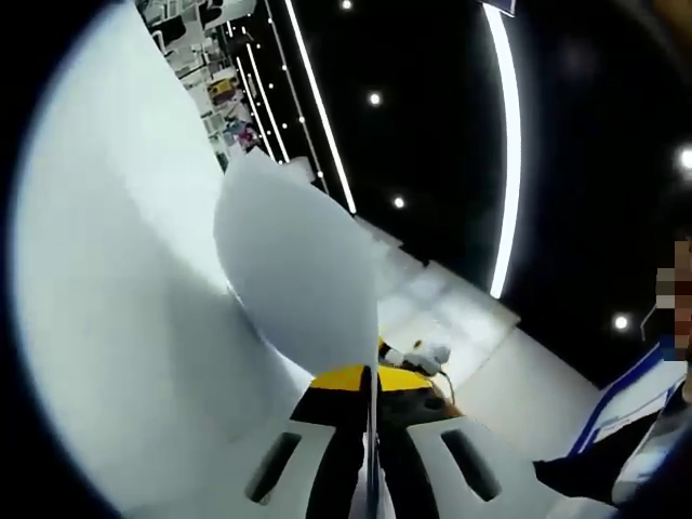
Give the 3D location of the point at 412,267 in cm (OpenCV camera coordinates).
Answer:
(74.9, 12.0, 359.7)

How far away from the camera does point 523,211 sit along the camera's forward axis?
1.90 m

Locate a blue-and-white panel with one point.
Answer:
(622,395)

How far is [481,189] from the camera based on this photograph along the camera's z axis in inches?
92.70

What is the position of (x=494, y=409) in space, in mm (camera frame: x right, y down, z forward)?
(1326, 1532, 1687)

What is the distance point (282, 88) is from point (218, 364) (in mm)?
6460

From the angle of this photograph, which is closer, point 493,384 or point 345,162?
point 493,384

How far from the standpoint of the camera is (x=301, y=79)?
11.881 feet

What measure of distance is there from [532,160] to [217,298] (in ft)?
7.79

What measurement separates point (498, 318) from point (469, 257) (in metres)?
0.98

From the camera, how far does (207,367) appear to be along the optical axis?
0.316 feet

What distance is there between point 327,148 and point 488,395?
17.396 feet

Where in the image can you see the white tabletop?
(119, 324)

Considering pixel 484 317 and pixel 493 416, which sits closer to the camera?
pixel 493 416

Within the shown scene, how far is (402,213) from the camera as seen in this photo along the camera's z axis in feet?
12.50

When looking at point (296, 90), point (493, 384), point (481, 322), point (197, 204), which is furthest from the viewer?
point (296, 90)

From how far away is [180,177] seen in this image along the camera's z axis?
7.81 inches

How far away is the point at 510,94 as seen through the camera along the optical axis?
42.82 inches

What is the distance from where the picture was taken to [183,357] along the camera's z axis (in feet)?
0.26
